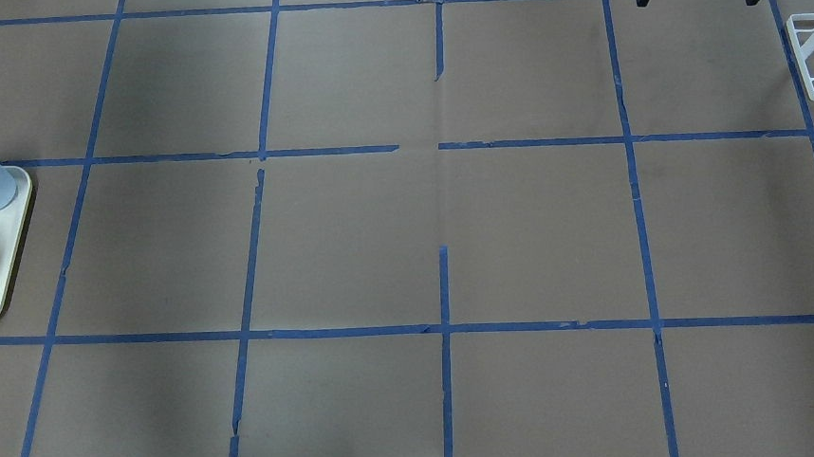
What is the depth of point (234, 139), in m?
0.906
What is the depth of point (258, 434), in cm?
74.6
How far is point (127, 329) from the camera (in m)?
0.803
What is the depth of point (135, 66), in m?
0.962
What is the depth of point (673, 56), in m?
0.920
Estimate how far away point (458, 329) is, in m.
0.784
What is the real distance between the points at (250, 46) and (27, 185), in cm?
35.2
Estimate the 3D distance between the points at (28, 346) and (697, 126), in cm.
88.6
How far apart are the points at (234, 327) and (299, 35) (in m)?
0.425
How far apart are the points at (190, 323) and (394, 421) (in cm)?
27.4
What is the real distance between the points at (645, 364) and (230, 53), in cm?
69.1
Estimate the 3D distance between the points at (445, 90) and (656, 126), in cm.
28.5
